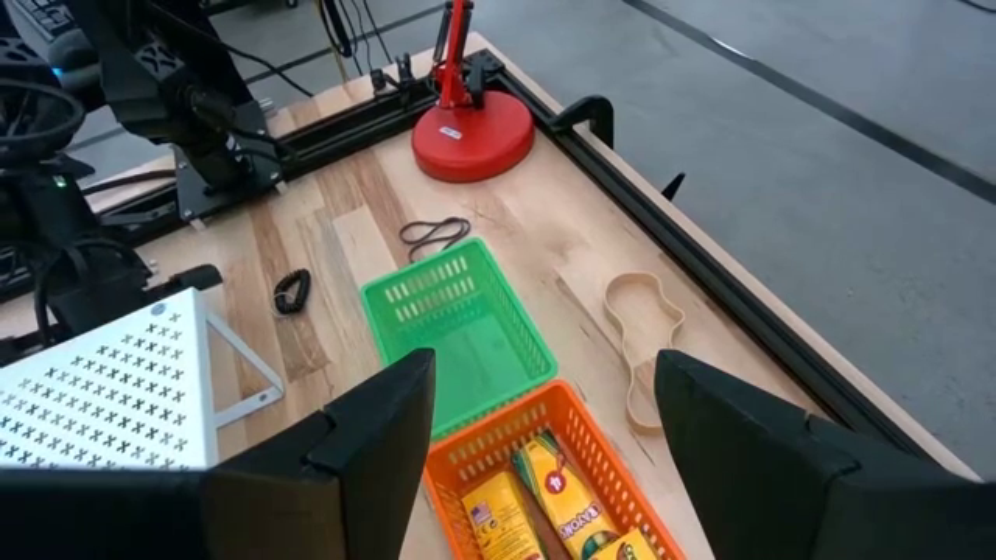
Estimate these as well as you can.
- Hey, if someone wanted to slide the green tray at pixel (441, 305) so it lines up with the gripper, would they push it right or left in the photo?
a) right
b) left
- a
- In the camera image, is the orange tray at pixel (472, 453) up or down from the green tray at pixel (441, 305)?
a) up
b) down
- b
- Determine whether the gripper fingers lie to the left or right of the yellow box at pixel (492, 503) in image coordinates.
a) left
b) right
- b
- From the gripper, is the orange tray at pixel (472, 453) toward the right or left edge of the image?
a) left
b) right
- a
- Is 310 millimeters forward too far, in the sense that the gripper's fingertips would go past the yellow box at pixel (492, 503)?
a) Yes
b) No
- a
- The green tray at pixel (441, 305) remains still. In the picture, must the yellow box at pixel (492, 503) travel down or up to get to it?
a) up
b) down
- a
